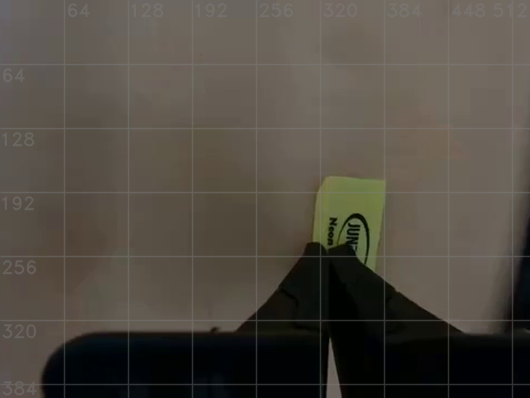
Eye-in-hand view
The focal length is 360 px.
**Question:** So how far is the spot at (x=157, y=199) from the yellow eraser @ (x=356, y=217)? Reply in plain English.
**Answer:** The distance separating the spot at (x=157, y=199) and the yellow eraser @ (x=356, y=217) is roughly 2.5 in.

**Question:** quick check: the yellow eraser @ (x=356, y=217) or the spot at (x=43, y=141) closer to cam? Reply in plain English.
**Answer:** Looking at the yellow eraser @ (x=356, y=217) and the spot at (x=43, y=141), the camera sits closer to the spot at (x=43, y=141).

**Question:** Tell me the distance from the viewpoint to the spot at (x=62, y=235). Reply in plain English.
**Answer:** The spot at (x=62, y=235) lies at roughly 3.8 in from the camera.

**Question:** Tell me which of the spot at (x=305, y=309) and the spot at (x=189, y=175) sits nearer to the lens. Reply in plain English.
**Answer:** Measured from the camera, the closer of the spot at (x=305, y=309) and the spot at (x=189, y=175) is the spot at (x=305, y=309).

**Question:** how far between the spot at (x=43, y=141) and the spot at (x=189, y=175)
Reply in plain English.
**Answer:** Measured point to point, the spot at (x=43, y=141) and the spot at (x=189, y=175) are 1.4 in apart.

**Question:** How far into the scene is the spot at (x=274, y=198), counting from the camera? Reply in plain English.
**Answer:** Seen from the camera, the spot at (x=274, y=198) lies at a depth of 4.4 in.

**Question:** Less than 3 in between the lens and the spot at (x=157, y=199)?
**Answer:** Nope.

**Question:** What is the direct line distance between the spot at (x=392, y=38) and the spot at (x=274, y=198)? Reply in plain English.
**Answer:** From the spot at (x=392, y=38) to the spot at (x=274, y=198) it is 2.6 in.

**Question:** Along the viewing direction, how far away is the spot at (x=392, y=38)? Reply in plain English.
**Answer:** The spot at (x=392, y=38) is at a depth of 4.5 in.

